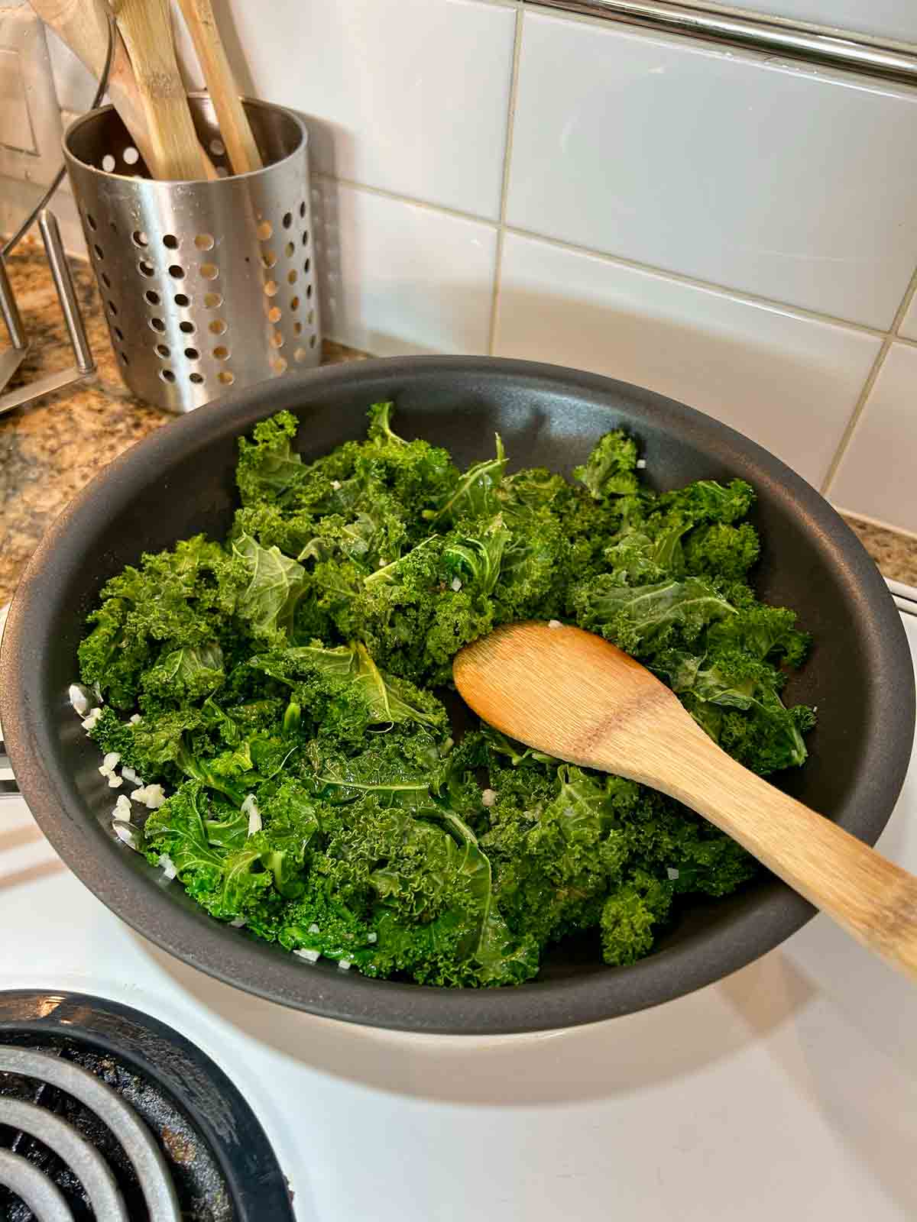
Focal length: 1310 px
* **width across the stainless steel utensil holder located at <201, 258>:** 111 millimeters
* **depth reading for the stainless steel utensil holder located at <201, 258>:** 638 millimeters
